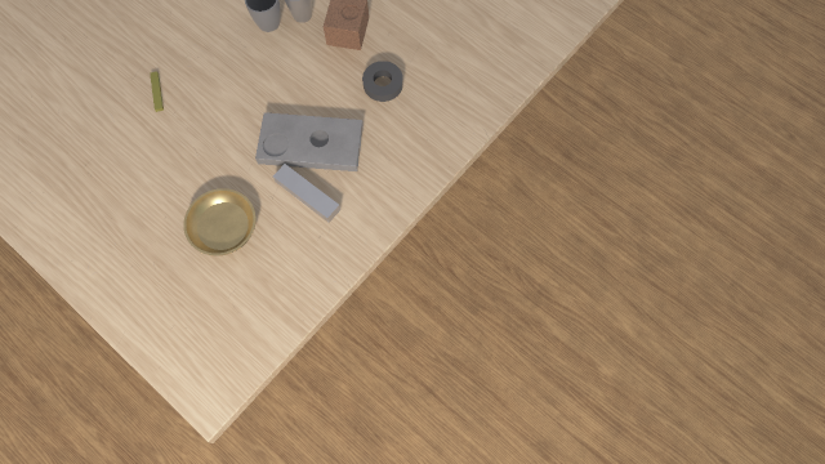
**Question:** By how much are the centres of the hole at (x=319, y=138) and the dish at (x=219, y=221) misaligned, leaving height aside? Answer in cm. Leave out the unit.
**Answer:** 21

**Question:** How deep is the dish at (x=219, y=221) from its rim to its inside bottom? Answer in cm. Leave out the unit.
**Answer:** 2

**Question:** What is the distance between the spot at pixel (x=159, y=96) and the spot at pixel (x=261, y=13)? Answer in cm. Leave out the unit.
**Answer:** 22

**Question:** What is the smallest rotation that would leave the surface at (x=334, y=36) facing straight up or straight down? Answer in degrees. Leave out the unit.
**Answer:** 90

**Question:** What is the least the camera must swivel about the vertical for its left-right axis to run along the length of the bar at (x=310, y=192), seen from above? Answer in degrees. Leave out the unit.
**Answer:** 39

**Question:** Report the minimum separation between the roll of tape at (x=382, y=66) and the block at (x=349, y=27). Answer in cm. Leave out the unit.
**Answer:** 5

